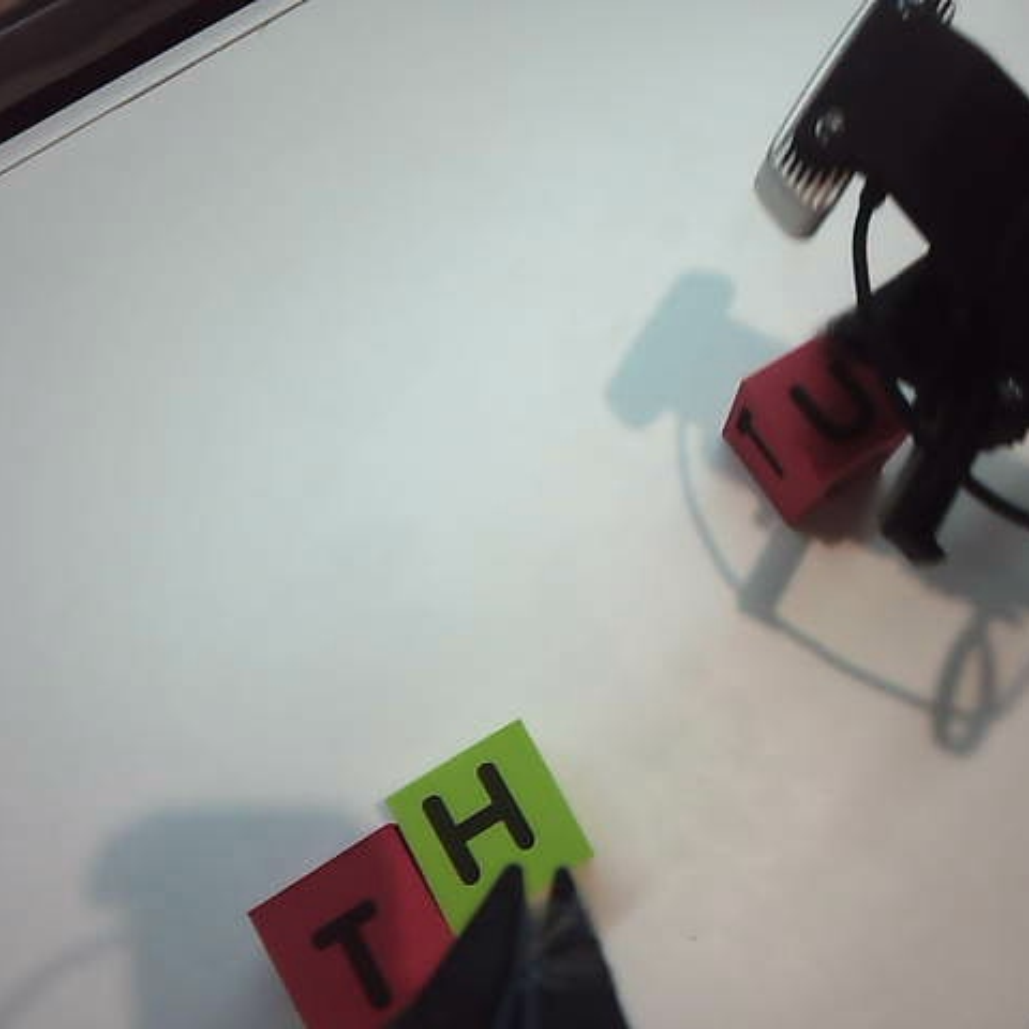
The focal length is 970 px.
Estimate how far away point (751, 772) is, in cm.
37.8
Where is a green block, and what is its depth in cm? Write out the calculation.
Pixel: (489, 809)
Endpoints: (419, 864), (559, 789)
Size in the image = sqrt((559 - 419)^2 + (864 - 789)^2) = 159 px
Actual size: about 5.0 cm
Distance = focal length * actual size / size in the image = 970 * 5.0 / 159 = 30.5 cm
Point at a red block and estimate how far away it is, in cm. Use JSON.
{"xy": [356, 933], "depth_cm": 30.7}
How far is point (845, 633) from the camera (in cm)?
39.9
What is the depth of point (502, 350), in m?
0.432
